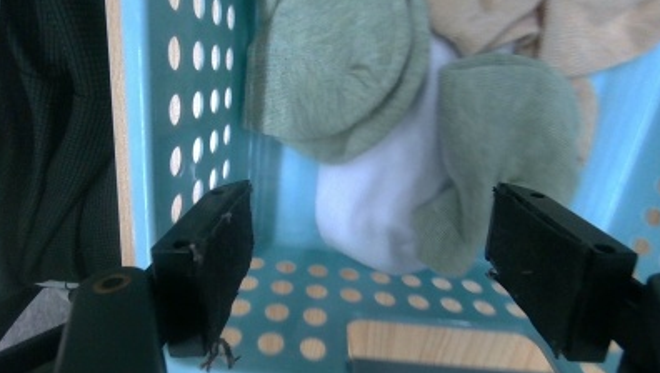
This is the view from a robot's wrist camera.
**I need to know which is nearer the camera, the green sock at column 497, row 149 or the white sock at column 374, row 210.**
green sock

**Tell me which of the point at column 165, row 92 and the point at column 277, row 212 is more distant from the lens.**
point at column 277, row 212

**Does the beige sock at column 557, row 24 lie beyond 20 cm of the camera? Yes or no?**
no

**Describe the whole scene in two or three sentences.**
A blue plastic basket holds green, white and beige socks, seen from above. Two black gripper jaws reach in from the lower left and lower right. Dark ribbed fabric lies outside the basket on the left.

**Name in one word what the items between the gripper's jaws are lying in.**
Basket

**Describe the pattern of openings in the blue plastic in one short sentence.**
The plastic has rows of small rounded holes.

